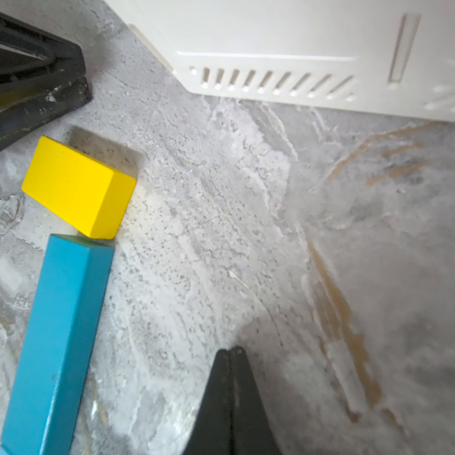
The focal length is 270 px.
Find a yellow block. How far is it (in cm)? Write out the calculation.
Position in the image: (85, 191)
Endpoints: (62, 218), (91, 158)
Span in the image = √((91 - 62)² + (218 - 158)²) = 67 px
Physical span ≈ 3.0 cm
Depth = focal length · physical span / span in the image = 270 · 3.0 / 67 = 12.1 cm
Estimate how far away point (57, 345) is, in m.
0.116
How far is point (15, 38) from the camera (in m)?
0.120
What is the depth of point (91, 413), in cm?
12.2
